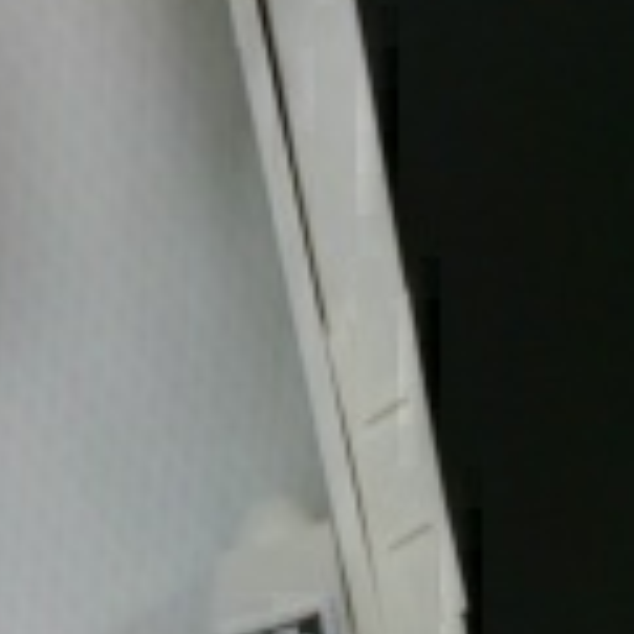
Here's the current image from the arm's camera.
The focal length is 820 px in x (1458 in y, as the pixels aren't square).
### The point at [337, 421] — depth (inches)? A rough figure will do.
Relative to the camera, the point at [337, 421] sits at a depth of 8 in.

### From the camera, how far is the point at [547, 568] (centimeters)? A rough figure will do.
The point at [547, 568] appears at a camera distance of 25 cm.

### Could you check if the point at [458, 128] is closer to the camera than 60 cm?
Yes.

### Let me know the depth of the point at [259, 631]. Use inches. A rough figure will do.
Relative to the camera, the point at [259, 631] sits at a depth of 7 in.

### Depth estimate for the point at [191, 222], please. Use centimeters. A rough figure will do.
Measured from the camera, the point at [191, 222] is 23 cm away.

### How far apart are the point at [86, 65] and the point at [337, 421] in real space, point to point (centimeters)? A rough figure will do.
A straight line from the point at [86, 65] to the point at [337, 421] would be 9 cm long.

